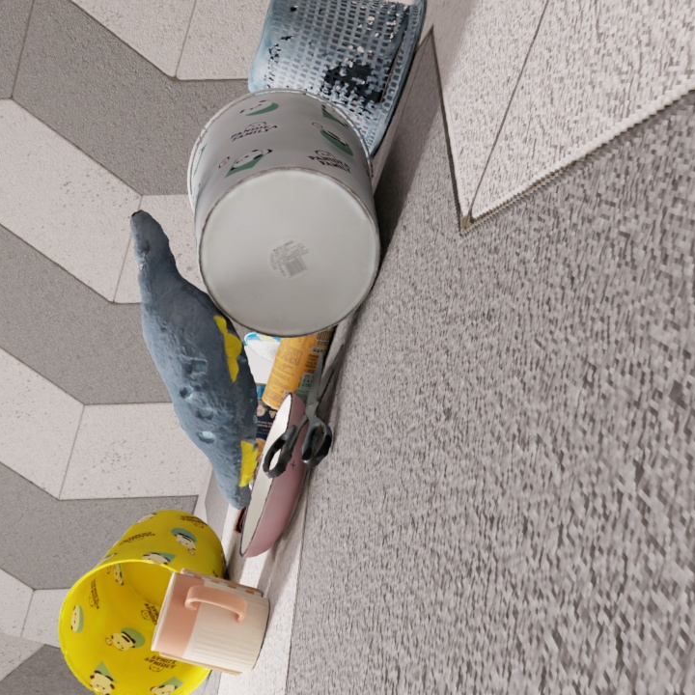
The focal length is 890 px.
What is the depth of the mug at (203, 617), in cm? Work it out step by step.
Endpoints: (160, 610), (265, 636)
True size ≈ 11.2 cm
Size in the image = sqrt((265 - 160)^2 + (636 - 610)^2) = 108 px
Depth = focal length * true size / size in the image = 890 * 11.2 / 108 = 92.3 cm
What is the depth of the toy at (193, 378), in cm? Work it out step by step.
Endpoints: (131, 217), (250, 494)
True size ≈ 32.1 cm
Size in the image = sqrt((250 - 131)^2 + (494 - 217)^2) = 301 px
Depth = focal length * true size / size in the image = 890 * 32.1 / 301 = 94.9 cm
